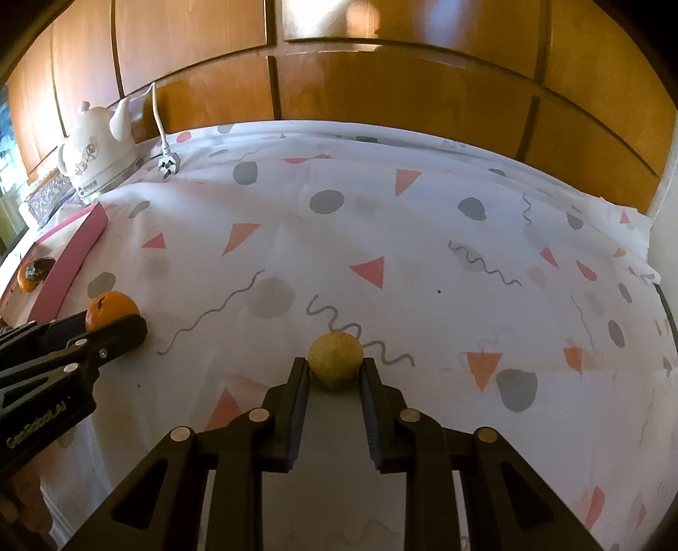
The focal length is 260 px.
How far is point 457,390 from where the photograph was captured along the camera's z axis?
0.116m

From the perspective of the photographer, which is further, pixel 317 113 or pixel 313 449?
pixel 317 113

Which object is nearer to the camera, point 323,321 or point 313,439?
point 313,439

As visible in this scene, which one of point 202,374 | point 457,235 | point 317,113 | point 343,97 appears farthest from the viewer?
point 317,113

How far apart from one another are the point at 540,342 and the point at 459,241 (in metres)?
0.101

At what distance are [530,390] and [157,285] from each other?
25.3 cm

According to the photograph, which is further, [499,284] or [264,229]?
[264,229]

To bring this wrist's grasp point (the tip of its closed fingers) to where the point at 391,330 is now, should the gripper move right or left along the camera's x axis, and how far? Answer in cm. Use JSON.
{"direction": "right", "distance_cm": 3.1}

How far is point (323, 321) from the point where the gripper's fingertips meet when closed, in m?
0.027

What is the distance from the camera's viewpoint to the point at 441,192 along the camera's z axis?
215mm

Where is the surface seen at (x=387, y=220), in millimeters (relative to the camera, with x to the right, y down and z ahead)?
(44, -60, 202)

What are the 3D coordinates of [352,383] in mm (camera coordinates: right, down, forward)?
(9, 42, 120)

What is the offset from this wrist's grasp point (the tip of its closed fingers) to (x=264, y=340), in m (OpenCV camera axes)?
(-0.038, -0.012, 0.006)

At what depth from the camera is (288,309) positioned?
15.0 cm

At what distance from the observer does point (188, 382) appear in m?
0.116

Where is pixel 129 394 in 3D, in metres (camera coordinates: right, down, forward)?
(-0.115, 0.056, 0.106)

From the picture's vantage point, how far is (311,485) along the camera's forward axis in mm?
89

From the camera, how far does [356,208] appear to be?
0.687 ft

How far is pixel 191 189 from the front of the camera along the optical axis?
227mm

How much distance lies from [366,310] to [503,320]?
9.1 centimetres

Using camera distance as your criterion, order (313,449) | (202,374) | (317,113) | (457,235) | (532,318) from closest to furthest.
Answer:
(313,449) < (202,374) < (532,318) < (457,235) < (317,113)

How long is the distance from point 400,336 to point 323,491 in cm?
8.8

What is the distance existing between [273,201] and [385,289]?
13.2 centimetres

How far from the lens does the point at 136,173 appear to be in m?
0.314

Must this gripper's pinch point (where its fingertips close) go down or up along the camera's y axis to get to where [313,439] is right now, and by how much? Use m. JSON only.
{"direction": "down", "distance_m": 0.027}

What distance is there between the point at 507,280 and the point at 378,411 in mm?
151

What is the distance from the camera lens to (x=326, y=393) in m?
0.118
